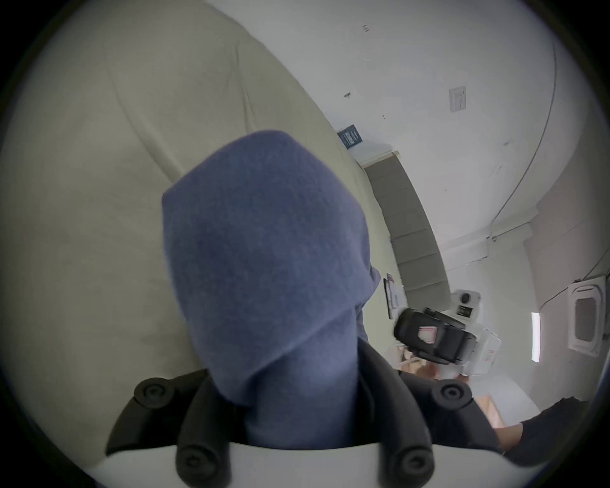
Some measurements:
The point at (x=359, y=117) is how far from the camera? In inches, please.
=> Estimated at 37.5 inches.
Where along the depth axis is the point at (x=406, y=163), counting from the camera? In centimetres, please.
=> Around 136.4 centimetres.
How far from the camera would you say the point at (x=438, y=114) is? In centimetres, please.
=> The point at (x=438, y=114) sits about 84.8 centimetres away.
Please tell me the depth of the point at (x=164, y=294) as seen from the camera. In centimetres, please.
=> That's 7.8 centimetres.
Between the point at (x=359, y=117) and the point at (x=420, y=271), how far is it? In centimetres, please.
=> Looks like 102.7 centimetres.
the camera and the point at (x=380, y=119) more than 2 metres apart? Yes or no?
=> no
